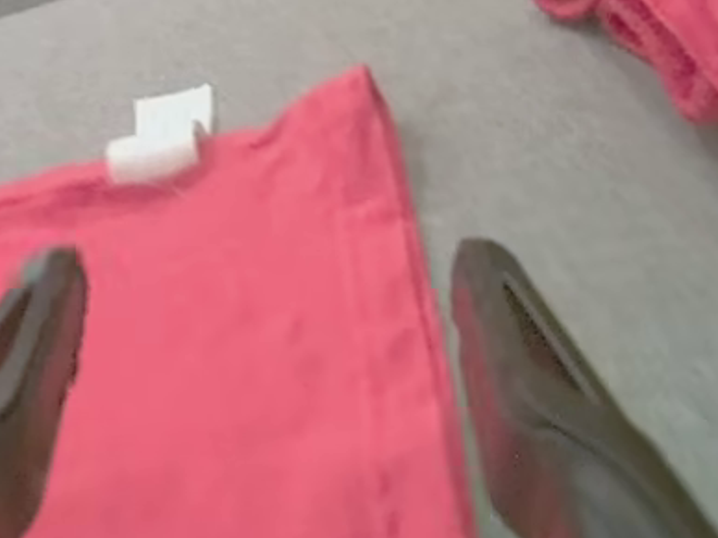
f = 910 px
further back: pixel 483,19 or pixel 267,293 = pixel 483,19
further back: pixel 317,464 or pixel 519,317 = pixel 317,464
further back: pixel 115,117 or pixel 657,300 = pixel 115,117
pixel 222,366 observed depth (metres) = 0.208
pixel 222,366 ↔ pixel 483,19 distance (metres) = 0.147
